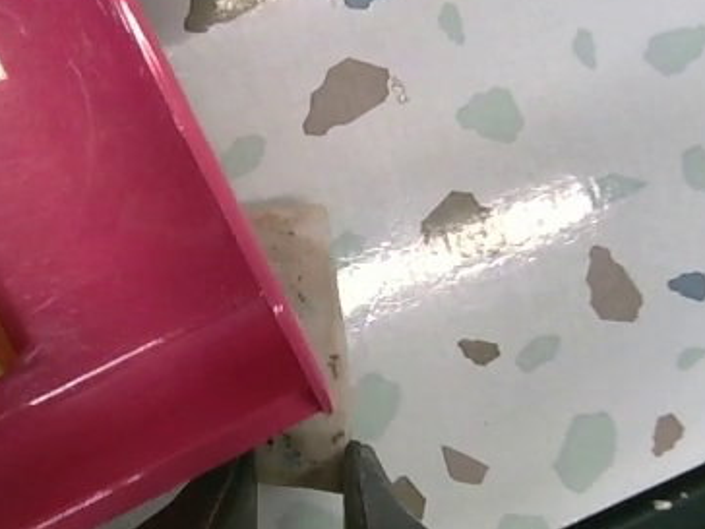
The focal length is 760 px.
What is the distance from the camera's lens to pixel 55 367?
14.7cm

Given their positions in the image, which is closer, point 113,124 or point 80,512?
point 80,512

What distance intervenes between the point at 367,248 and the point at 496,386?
4.6 cm

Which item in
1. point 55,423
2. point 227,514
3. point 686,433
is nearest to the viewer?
point 227,514

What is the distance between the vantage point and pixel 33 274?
14.5cm

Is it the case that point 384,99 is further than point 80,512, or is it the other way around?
point 384,99

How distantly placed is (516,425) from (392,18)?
9.6cm

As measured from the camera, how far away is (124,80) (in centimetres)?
14.6

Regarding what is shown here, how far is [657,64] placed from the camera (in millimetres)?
176

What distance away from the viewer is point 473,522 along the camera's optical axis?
179mm

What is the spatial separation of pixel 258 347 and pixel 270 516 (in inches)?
1.90

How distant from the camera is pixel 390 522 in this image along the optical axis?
9.6 centimetres

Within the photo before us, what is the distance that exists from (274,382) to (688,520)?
12.5 centimetres

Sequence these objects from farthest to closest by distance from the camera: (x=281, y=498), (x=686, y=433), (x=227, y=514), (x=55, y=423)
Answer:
(x=686, y=433) > (x=281, y=498) > (x=55, y=423) > (x=227, y=514)

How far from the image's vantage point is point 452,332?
0.565 ft

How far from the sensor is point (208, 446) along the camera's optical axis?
12.0cm

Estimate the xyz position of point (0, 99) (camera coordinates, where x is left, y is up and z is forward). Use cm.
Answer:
(6.5, 3.0, 14.2)

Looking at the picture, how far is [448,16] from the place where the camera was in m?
0.164

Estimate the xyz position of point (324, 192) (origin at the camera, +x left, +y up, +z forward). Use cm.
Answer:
(0.6, 1.5, 16.2)

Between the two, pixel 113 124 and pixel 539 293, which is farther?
pixel 539 293

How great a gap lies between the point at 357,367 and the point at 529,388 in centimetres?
4.3

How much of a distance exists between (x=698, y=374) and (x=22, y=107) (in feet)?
0.542

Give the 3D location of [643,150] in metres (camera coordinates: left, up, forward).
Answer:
(-0.067, 0.026, 0.177)
